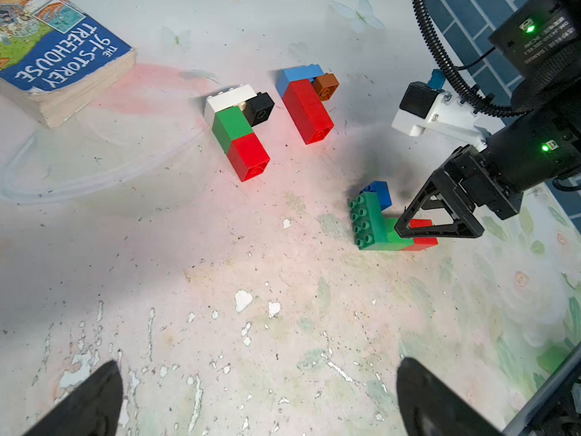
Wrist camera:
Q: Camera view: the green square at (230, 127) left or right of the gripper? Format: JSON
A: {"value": "left"}
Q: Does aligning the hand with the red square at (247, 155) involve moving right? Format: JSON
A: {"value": false}
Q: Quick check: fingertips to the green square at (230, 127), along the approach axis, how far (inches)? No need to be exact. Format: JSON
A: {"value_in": 11}
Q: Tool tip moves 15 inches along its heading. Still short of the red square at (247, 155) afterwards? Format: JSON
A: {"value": false}
